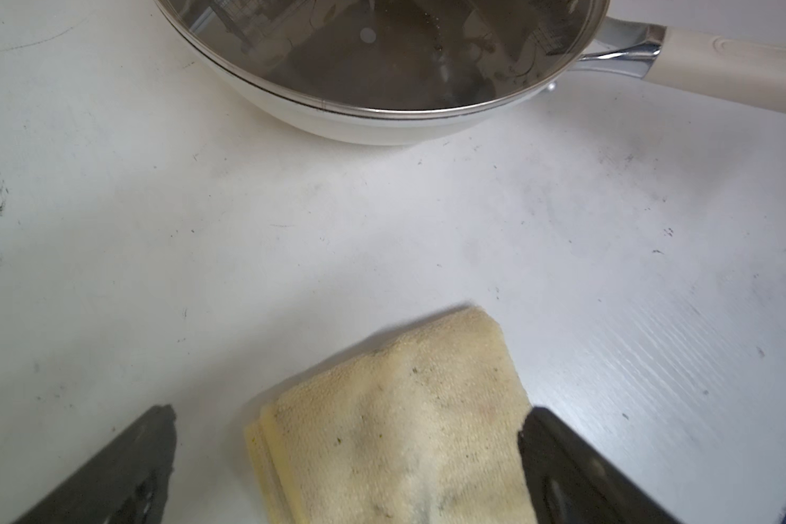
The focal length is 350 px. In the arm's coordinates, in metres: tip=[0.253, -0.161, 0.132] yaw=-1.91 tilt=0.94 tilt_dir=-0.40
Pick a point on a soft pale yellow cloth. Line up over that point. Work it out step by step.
Soft pale yellow cloth: at (385, 455)
Where the gripper would land: (334, 418)
Gap right in the image ≈ 0.026 m
Gap up in the image ≈ -0.015 m
Image right, in the arm's axes = (cos(yaw), sin(yaw)) = (cos(-1.91), sin(-1.91)) = (-0.333, -0.943)
Image up, in the arm's axes = (-sin(yaw), cos(yaw)) = (0.943, -0.333)
Move = gap right × image right + gap up × image up = 0.026 × (-0.333, -0.943) + (-0.015) × (0.943, -0.333) = (-0.023, -0.020) m
New position = tip + move = (0.253, -0.161) + (-0.023, -0.020) = (0.230, -0.181) m
Length of the move = √((-0.023)² + (-0.020)²) = 0.030 m
Lined up to begin with (within 0.02 m)? 0.030 ≥ 0.02, so no
